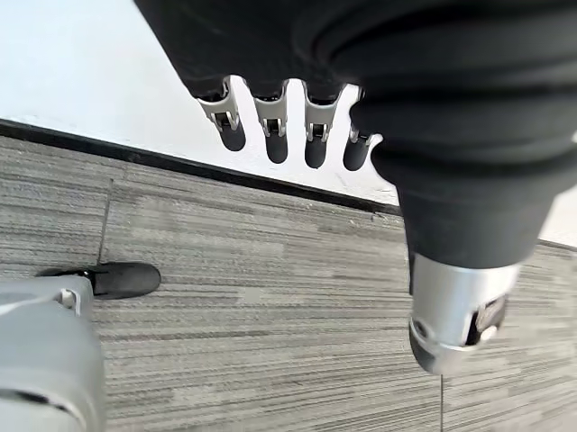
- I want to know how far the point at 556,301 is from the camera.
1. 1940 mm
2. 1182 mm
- 2
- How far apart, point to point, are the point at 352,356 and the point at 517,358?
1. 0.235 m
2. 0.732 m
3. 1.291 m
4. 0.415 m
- 2
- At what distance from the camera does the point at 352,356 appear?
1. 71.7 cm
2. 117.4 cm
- 1
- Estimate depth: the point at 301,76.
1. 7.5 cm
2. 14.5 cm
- 1
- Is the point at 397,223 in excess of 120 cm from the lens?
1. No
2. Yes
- 1
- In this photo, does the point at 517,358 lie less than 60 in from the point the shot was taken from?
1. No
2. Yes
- 2
